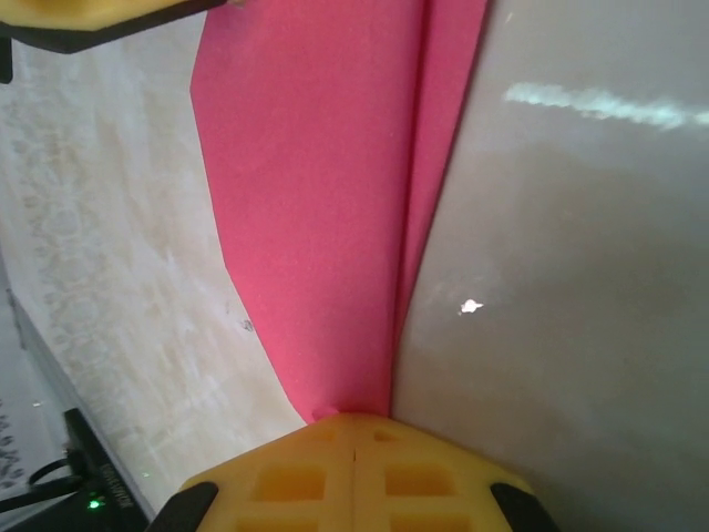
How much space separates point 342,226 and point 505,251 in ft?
0.097

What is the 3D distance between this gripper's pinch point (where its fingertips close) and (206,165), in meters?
0.071

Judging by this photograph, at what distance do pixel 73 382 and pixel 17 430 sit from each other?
0.293 meters

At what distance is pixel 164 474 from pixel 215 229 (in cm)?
16.1

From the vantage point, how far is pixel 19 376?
1.661ft

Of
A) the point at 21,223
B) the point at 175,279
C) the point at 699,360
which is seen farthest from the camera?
the point at 21,223

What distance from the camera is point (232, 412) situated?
142 mm

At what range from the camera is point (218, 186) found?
0.102 m

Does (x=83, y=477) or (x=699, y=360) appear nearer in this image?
(x=699, y=360)

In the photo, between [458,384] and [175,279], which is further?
[175,279]

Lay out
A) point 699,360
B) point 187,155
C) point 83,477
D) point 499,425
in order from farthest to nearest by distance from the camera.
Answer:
point 83,477
point 187,155
point 499,425
point 699,360

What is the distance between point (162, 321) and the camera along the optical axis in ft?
0.545

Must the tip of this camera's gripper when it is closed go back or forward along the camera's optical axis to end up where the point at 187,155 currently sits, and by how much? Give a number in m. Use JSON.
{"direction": "forward", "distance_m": 0.027}

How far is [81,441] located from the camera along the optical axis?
31.0 centimetres

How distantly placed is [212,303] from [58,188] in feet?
0.496

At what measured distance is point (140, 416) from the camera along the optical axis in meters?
0.221

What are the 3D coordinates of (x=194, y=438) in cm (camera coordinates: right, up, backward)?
(-6.4, -6.7, -17.3)

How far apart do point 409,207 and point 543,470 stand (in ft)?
0.150

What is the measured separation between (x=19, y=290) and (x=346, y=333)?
17.68 inches

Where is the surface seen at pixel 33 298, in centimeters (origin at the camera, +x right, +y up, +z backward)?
(-26.9, -2.3, -36.0)

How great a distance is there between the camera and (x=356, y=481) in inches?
2.50

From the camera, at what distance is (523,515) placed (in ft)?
0.181

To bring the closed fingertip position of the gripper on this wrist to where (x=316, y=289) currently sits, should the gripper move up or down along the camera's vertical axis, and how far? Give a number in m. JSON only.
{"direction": "up", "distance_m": 0.031}

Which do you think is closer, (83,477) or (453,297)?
(453,297)

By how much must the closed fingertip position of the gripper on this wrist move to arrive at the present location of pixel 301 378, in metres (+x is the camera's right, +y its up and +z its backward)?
(-0.013, 0.010, -0.009)

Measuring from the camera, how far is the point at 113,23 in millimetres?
64

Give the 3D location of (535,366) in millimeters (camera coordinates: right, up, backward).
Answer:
(26, -14, -63)
